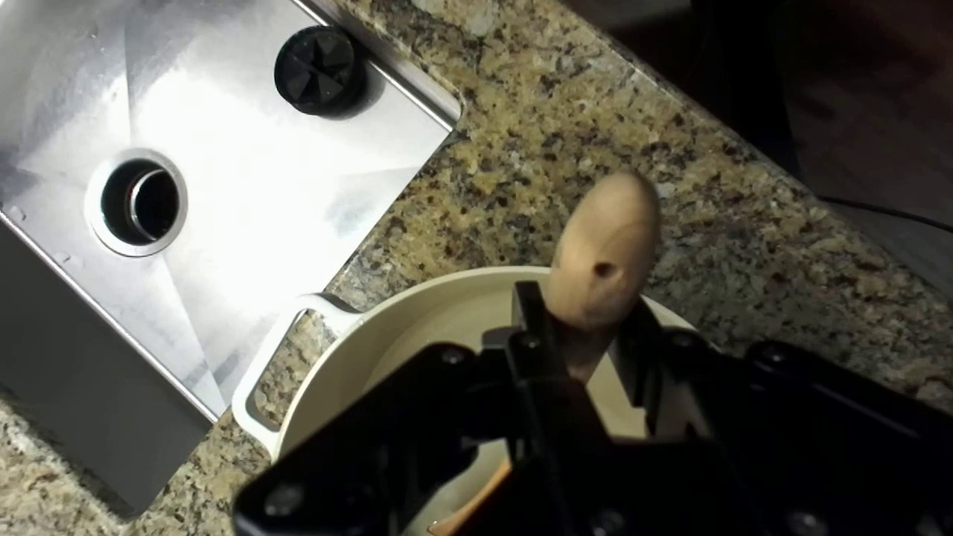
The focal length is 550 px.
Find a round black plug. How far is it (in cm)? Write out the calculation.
Pixel: (317, 71)
Endpoints: (274, 71), (365, 71)
Apparent span = 365 - 274 = 91 px
True span ~ 8.7 cm
Distance from the camera = focal length * true span / apparent span = 550 * 8.7 / 91 = 52.6 cm
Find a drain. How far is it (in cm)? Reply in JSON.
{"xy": [140, 202], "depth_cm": 58.0}
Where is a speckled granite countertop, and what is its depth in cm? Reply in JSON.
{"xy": [513, 148], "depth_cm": 35.5}
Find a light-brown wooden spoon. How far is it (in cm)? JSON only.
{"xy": [607, 239], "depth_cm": 13.1}
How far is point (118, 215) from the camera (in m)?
0.577
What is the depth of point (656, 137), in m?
0.343
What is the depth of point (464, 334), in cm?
32.4
